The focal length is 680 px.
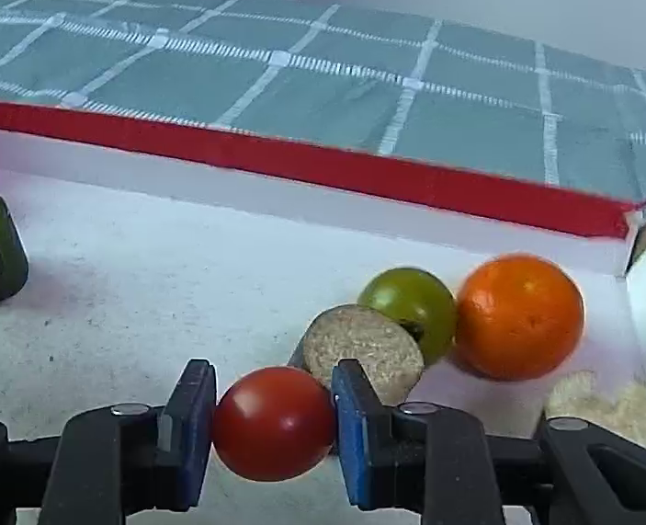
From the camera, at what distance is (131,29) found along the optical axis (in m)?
0.472

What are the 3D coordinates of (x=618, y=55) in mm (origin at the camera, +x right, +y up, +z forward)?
(471, 316, 977)

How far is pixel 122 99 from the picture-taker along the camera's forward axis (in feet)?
1.278

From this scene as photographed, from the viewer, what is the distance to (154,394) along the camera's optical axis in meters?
0.210

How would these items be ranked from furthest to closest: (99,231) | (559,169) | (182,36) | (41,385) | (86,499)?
(182,36) > (559,169) > (99,231) > (41,385) > (86,499)

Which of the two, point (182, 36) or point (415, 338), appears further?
point (182, 36)

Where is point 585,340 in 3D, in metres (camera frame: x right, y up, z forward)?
(0.101, -0.031, 0.249)

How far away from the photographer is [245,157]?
289mm

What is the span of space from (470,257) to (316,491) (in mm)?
132

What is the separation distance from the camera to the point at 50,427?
19.2 cm

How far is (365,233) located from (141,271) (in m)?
0.095

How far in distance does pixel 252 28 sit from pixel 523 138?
24.1cm

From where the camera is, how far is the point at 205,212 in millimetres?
293

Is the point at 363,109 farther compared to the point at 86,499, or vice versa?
the point at 363,109

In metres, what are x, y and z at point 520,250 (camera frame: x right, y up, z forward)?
(0.084, 0.004, 0.284)

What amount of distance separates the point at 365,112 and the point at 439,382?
219 millimetres

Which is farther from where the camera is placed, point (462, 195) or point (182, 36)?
point (182, 36)

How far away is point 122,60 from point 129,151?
173mm

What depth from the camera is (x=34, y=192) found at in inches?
11.53

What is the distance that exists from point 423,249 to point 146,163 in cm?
12.7

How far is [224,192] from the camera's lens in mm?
295

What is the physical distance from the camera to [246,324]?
242 millimetres

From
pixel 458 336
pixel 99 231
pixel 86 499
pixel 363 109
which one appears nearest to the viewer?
pixel 86 499
